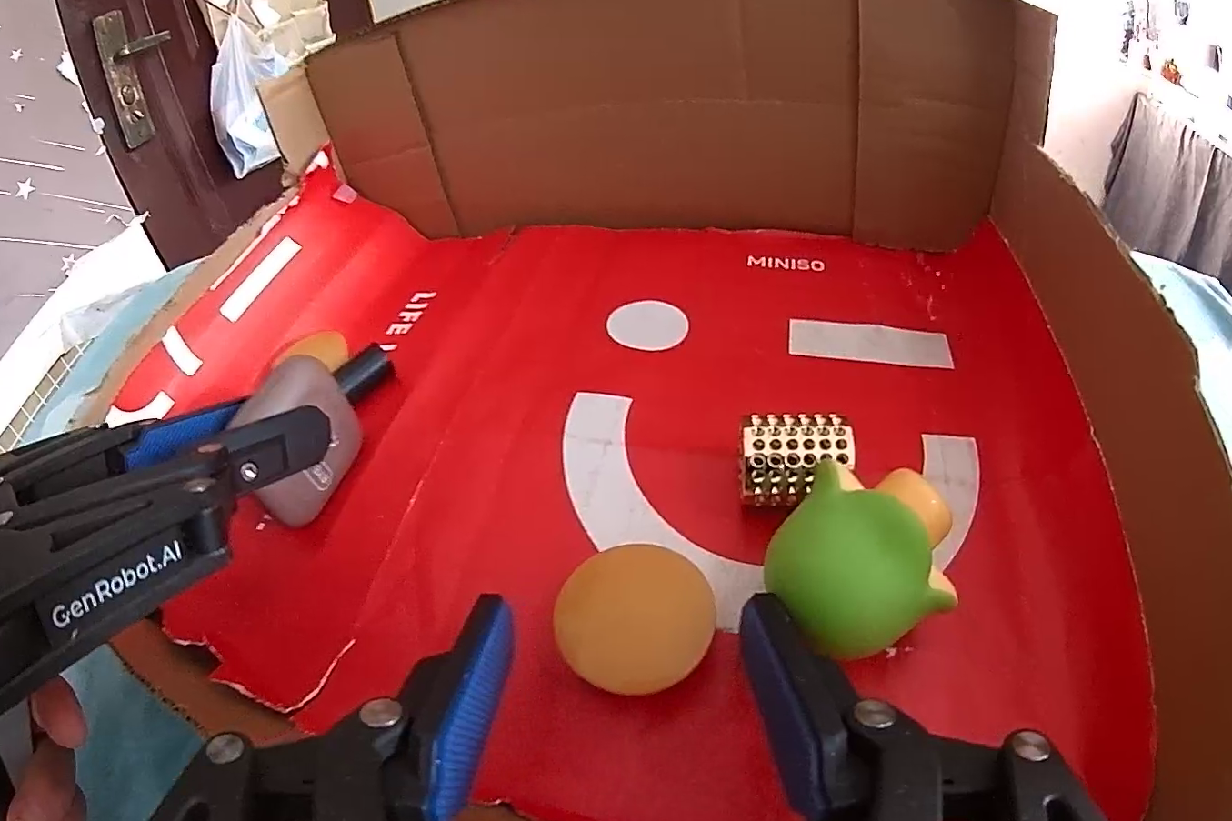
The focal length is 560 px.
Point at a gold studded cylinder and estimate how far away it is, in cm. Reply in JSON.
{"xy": [796, 458], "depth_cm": 14.0}
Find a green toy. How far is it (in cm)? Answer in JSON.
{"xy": [851, 572], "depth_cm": 11.0}
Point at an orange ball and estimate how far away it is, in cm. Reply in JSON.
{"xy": [635, 619], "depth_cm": 12.3}
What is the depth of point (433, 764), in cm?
6.8
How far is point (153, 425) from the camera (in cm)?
13.4
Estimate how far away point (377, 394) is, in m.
0.213
